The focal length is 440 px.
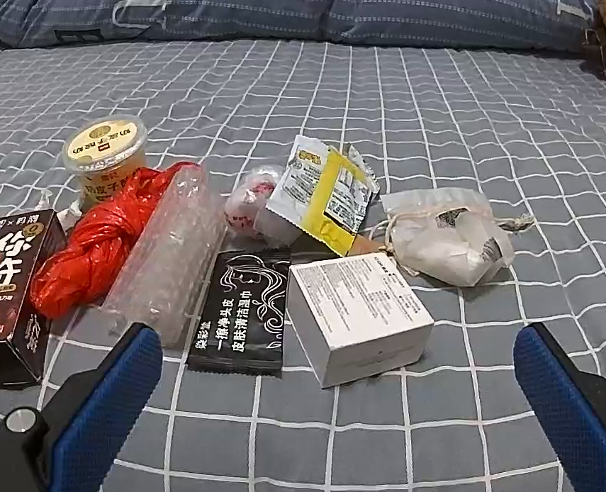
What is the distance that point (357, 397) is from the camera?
0.834 ft

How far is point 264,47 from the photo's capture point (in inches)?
31.60

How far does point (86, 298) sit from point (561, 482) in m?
0.347

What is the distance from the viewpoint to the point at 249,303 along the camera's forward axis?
0.299 m

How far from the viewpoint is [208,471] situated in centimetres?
22.4

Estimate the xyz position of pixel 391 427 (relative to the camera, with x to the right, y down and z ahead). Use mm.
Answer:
(50, 108, 241)

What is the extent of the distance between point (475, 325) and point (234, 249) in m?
0.196

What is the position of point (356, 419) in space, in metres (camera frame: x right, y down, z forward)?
(0.030, 0.103, 0.244)

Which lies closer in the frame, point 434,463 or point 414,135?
point 434,463

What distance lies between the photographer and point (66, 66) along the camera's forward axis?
79.5 centimetres

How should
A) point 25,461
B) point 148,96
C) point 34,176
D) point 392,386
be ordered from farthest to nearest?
point 148,96 > point 34,176 > point 392,386 > point 25,461

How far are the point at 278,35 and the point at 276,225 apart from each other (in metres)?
0.653

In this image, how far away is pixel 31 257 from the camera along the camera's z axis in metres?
0.282

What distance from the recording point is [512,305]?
0.994 ft

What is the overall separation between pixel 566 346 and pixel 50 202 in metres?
0.492

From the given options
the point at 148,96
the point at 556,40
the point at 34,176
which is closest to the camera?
the point at 34,176

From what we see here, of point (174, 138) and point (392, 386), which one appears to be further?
point (174, 138)

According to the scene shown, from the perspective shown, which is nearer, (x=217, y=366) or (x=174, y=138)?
(x=217, y=366)

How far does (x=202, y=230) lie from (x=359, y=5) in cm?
66.9

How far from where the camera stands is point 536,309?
0.299 metres

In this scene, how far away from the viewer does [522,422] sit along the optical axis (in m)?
0.235

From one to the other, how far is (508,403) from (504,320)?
6.9cm

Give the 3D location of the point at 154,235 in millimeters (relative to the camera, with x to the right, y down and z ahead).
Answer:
(-104, -6, 294)
